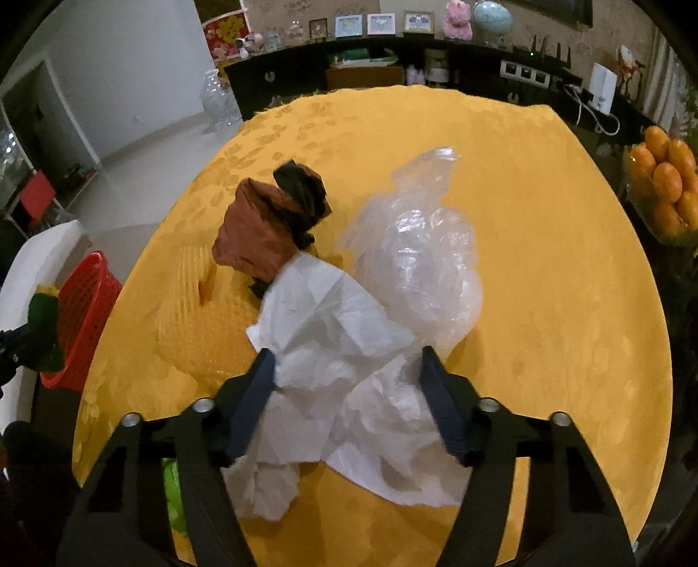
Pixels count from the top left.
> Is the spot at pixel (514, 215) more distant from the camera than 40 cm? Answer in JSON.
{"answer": false}
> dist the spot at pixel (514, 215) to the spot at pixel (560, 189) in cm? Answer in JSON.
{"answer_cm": 9.6}
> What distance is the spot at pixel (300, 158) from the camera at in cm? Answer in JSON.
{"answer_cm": 28.2}
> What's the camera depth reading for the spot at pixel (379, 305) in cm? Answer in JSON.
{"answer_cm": 11.5}
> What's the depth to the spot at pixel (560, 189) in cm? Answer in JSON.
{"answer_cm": 21.2}
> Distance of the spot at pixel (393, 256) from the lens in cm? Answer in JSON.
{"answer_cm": 12.5}
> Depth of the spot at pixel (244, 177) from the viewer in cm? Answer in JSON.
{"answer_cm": 28.0}
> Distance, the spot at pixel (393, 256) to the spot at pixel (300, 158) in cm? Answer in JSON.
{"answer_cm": 21.9}
